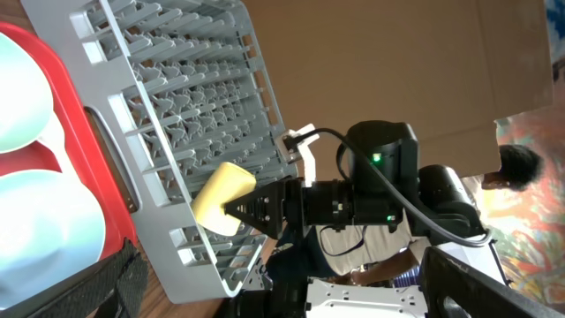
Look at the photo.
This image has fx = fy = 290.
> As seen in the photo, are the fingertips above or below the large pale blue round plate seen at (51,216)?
below
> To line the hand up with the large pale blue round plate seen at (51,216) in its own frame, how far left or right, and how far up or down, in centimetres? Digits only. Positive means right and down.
(-24.0, 11.0)
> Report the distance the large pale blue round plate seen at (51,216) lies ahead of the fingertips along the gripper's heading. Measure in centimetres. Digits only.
16.7
